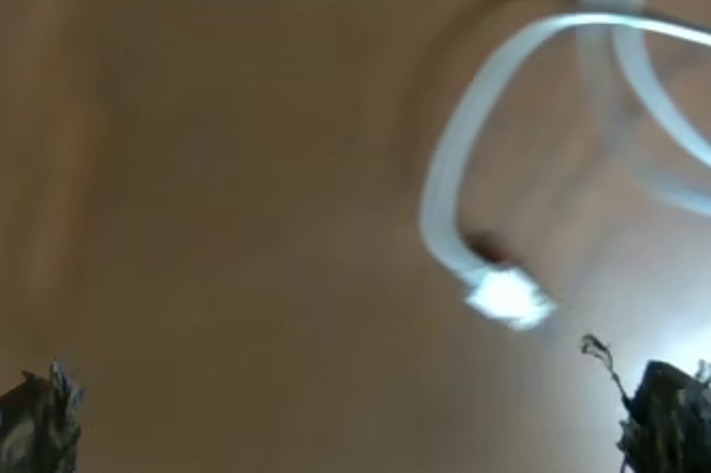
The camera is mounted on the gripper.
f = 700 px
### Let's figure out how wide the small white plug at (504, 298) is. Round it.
approximately 1 inch

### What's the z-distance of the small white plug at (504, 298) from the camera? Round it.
approximately 9 inches

